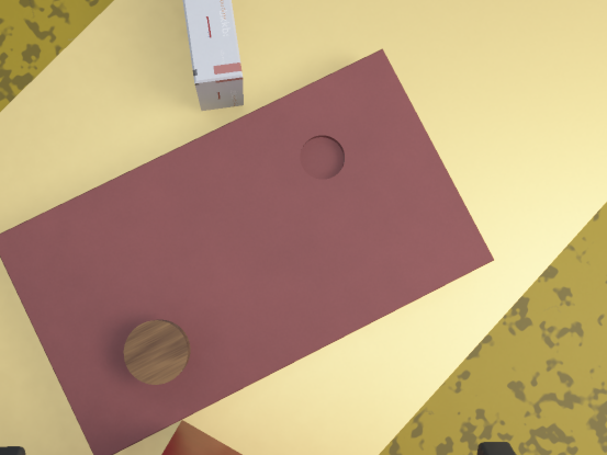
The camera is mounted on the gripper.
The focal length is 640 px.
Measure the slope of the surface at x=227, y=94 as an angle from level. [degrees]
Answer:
90 deg.
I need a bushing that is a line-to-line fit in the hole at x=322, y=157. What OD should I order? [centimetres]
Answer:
1.9 centimeters.
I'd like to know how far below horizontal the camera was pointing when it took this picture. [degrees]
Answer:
82 deg.
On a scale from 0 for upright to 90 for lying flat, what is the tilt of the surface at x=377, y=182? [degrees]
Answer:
90 deg.
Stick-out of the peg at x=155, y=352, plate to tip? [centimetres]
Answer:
1.1 centimeters.
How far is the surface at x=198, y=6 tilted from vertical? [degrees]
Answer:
90 deg.
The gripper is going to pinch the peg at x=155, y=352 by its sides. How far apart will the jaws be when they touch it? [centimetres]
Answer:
2.5 centimeters.
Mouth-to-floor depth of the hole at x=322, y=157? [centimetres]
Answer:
0.3 centimeters.
